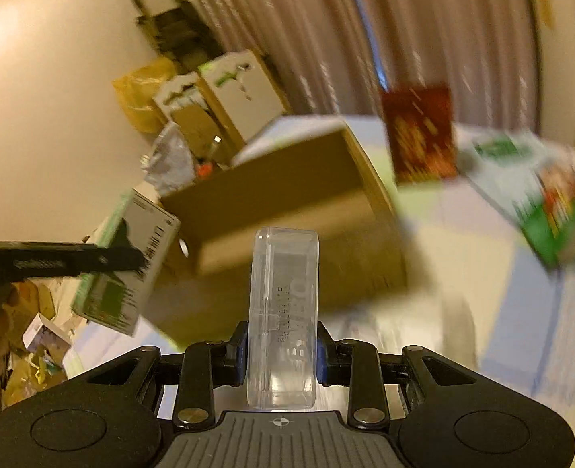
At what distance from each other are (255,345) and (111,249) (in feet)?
0.43

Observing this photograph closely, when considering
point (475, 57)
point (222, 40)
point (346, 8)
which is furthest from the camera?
point (222, 40)

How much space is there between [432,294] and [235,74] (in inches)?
49.74

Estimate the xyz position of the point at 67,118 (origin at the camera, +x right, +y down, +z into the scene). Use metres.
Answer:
(-1.228, -0.684, 1.272)

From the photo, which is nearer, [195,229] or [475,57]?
[195,229]

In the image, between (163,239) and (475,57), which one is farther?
(475,57)

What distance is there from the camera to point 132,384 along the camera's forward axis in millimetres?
62

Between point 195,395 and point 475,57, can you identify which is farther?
point 475,57

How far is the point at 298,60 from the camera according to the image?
1556 millimetres

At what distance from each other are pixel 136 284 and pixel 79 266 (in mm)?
61

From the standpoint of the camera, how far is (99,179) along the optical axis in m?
1.54

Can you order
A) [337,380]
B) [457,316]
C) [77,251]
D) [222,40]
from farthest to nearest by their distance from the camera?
[222,40] → [457,316] → [77,251] → [337,380]

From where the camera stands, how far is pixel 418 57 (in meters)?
1.17

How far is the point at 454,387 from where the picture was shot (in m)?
0.06

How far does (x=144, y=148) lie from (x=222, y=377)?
1.95 meters

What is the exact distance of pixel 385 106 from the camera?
1.226 feet

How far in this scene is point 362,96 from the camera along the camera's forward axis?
1.55m

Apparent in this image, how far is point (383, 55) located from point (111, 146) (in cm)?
159.7

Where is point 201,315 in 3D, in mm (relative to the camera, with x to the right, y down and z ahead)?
(-107, 100, 354)

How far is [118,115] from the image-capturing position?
1507 millimetres

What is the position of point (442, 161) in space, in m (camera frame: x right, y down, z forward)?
(0.237, -0.115, 0.411)

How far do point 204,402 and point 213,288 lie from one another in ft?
0.87

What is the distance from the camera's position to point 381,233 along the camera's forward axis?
28.1cm
